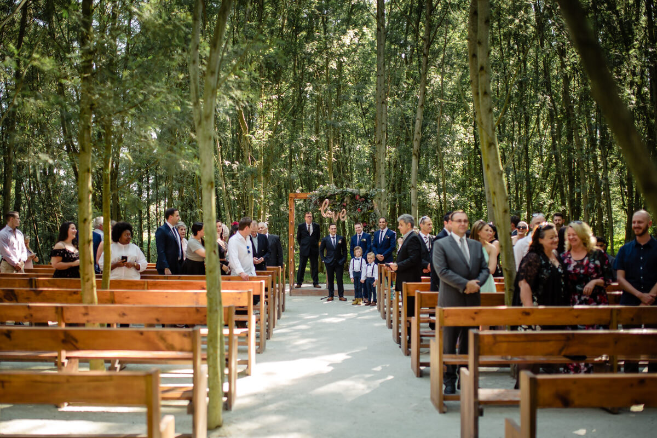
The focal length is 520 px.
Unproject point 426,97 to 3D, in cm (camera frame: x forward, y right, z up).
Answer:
(2319, 434, 541)

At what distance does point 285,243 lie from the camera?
33.0 metres

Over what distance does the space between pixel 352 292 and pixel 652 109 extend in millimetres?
9417

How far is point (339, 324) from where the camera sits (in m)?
9.95

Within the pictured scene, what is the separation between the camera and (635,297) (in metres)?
6.20

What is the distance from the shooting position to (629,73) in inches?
517

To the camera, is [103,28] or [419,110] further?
[419,110]

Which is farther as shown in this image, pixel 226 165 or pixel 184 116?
pixel 226 165

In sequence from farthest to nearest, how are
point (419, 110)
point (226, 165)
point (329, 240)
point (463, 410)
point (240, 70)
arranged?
point (226, 165)
point (419, 110)
point (329, 240)
point (240, 70)
point (463, 410)

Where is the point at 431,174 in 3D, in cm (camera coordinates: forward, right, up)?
(2720, 538, 232)

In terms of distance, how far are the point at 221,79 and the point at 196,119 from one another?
1.82 ft

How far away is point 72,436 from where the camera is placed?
122 inches

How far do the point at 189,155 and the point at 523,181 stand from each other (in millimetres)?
21339

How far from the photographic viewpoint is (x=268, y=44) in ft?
16.3

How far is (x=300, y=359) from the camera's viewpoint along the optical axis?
709 centimetres

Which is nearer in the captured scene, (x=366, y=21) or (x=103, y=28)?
(x=103, y=28)

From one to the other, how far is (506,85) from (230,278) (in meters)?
13.5

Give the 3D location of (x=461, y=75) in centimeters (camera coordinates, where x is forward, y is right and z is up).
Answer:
(2144, 547, 590)

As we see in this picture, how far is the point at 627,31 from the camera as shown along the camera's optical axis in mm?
14414

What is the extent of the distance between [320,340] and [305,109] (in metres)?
19.4

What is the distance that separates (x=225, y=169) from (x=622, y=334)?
19.6 m

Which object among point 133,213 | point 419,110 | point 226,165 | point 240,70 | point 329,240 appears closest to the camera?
point 240,70

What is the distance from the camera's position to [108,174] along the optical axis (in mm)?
5781
